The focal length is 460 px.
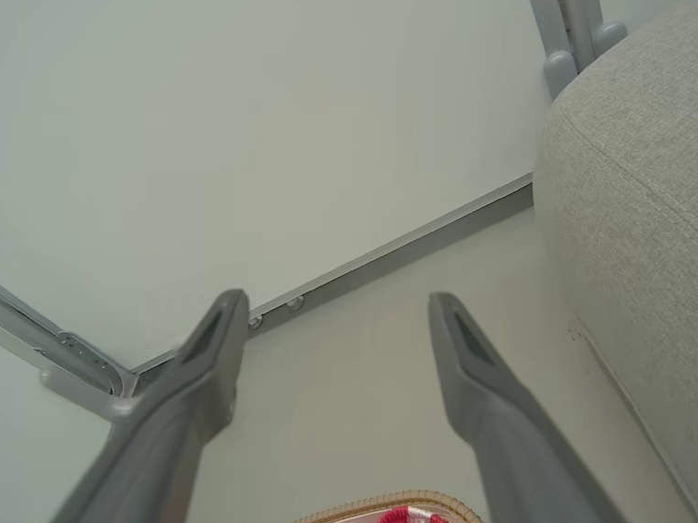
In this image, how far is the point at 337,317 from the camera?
793 mm

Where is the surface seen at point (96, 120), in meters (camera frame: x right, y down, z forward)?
(-0.333, -0.187, 0.576)

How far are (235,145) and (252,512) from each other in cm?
50.9

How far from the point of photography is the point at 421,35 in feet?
1.820

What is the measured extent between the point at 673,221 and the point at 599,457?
312mm

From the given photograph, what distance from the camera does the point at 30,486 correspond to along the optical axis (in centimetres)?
61.2

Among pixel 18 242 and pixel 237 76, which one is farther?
pixel 18 242

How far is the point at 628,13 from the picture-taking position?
55.8cm

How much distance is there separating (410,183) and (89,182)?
1.530 ft

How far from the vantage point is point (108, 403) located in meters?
0.762

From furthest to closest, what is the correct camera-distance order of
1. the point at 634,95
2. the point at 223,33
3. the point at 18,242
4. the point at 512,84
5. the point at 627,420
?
1. the point at 18,242
2. the point at 512,84
3. the point at 223,33
4. the point at 627,420
5. the point at 634,95

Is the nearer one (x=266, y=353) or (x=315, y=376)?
(x=315, y=376)

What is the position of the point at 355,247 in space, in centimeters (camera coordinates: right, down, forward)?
(1.1, -2.3, 74.1)

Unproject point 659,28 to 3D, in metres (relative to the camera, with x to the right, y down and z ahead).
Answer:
(0.218, -0.164, 0.323)

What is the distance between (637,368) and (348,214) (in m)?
0.471

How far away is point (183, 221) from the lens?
2.235ft

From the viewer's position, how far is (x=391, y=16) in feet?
1.769

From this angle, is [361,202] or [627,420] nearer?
[627,420]

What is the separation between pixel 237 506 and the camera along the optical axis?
2.068 feet

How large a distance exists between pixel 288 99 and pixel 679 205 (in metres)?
0.464

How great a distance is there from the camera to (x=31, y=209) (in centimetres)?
64.5

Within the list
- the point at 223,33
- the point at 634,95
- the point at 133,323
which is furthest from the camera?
the point at 133,323

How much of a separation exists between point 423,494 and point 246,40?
1.711 feet
